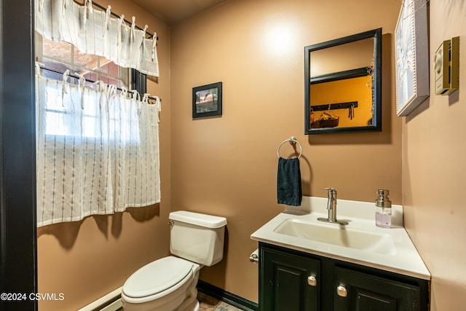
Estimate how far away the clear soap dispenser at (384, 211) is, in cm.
114.4
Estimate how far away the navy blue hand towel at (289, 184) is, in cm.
141.2
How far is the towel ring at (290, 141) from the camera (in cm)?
148.0
